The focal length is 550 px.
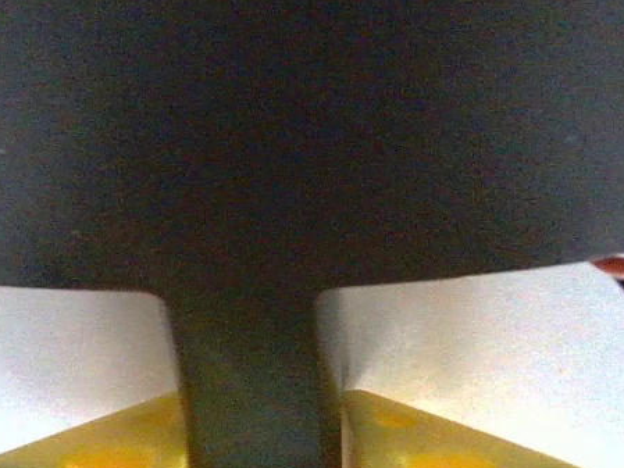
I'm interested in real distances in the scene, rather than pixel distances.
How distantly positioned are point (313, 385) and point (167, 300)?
0.02 metres

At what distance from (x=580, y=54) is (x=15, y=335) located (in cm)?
8.4

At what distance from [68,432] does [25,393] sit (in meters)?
0.03

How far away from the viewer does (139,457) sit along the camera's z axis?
0.230 feet

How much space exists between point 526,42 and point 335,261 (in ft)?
0.08

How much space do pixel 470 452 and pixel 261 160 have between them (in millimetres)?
50

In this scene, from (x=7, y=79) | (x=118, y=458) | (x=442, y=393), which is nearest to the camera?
(x=7, y=79)

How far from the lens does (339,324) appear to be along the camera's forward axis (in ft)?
0.26

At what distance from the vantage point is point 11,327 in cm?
8.2

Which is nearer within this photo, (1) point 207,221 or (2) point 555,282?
(1) point 207,221

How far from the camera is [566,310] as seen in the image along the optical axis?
8.1 cm

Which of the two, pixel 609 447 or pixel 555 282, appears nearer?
pixel 555 282

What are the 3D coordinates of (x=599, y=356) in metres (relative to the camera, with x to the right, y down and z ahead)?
(0.044, 0.019, 0.087)

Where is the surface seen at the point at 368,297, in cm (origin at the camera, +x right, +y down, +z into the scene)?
(0.8, 0.9, 7.9)

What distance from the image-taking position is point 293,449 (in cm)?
6.7

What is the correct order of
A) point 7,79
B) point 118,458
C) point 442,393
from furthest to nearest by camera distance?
point 442,393, point 118,458, point 7,79

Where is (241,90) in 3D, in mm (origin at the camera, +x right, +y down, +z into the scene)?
(-6, -12, 46)

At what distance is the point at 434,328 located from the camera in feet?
0.27

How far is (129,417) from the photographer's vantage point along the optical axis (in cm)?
7.8

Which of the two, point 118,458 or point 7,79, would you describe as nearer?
point 7,79

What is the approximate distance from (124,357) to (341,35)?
6.4 centimetres

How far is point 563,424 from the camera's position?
9.7 centimetres

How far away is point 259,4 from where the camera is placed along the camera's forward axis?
43 millimetres
